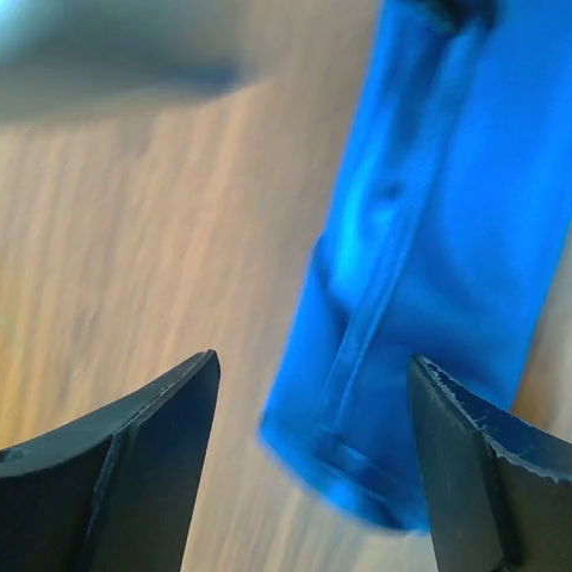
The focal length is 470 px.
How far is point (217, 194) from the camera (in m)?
0.213
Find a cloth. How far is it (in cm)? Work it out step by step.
Location: (479, 125)
Edge pixels: (334, 197), (552, 276)
Size in the image = √((552 − 334)² + (276 − 197)²) = 232 px
Real size ≈ 7.9 cm
Depth = focal length × real size / size in the image = 470 × 7.9 / 232 = 16.0 cm
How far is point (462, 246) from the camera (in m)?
0.151
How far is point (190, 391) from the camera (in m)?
0.118
